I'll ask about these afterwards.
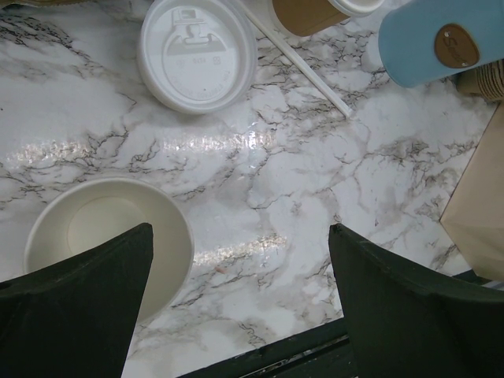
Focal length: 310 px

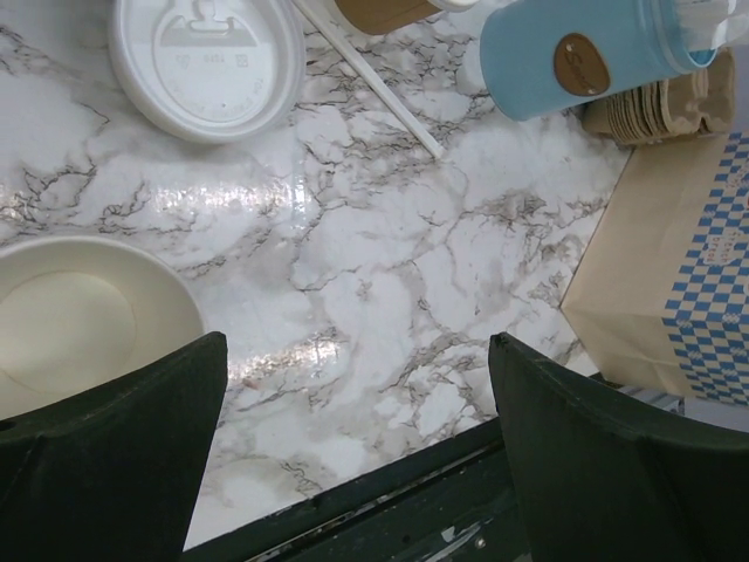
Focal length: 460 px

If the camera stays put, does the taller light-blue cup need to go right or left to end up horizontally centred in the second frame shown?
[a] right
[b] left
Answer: [b]
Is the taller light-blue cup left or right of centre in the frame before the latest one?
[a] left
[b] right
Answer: [b]
